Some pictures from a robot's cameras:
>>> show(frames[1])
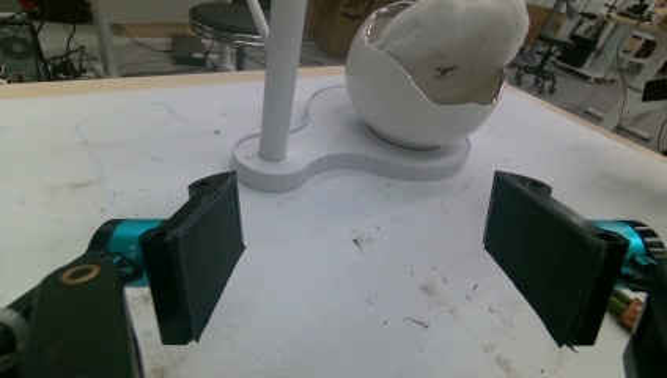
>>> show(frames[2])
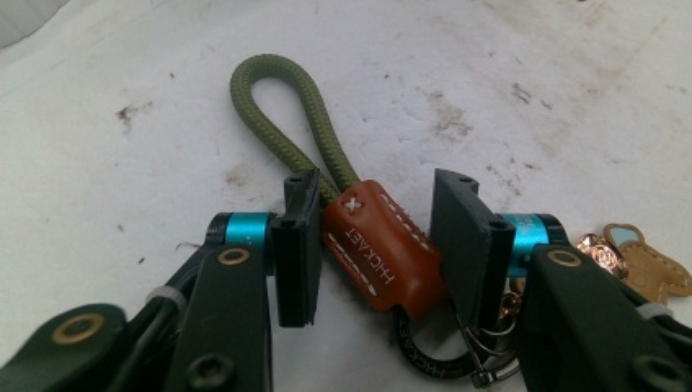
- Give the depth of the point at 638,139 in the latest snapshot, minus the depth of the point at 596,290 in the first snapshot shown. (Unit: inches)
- 2.3 inches
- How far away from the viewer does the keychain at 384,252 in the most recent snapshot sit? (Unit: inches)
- 3.8 inches
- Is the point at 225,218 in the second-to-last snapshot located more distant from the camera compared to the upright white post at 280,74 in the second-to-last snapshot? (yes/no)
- no
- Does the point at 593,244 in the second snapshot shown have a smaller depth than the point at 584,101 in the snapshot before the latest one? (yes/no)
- yes
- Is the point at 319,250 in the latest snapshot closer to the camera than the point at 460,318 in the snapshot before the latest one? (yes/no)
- yes
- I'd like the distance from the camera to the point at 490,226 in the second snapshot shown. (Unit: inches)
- 2.8 inches
